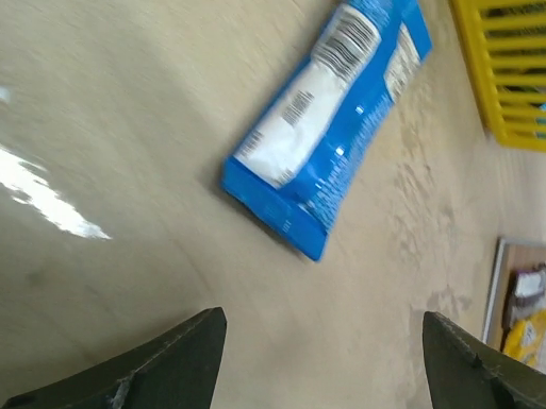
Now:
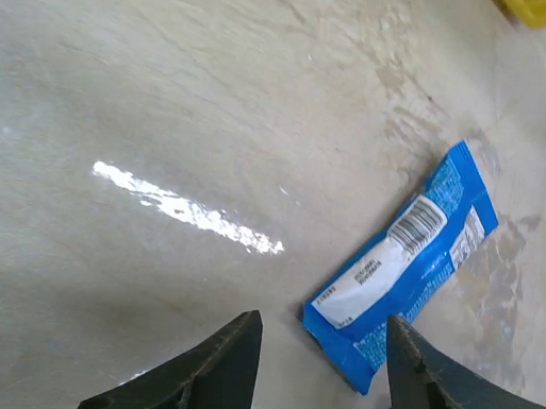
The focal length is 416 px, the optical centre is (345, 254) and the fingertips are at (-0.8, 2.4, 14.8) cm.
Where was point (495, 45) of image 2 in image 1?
[473, 148]
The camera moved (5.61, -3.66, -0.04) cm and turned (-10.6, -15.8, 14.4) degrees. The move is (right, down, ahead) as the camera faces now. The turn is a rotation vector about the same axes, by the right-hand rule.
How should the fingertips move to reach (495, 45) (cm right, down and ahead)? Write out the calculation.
Match in image 1: (473, 148)
Lens distortion: small
Without the rotation = (473, 148) rotated by (10.6, 15.8, -14.4) degrees = (580, -12)
Shift in x = 580 - 495 = 85 px
Pixels from centre = 580 - 345 = 235 px
Depth = (focal length * move right - pixels from centre * move ahead) / shift = (416 * 5.61 - 235 * (-0.04)) / 85 = (2333.76 - (-9.4)) / 85 = 2343.16 / 85 = 27.6 cm
Right of the camera ≈ 10.0 cm
Down from the camera ≈ -14.1 cm
Offset = (right, down, depth) - fingertips = (10.0, -14.1, 27.6) - (-0.8, 2.4, 14.8) = (10.8, -16.5, 12.8) cm
If I closed now, would that point be between the fingertips? no
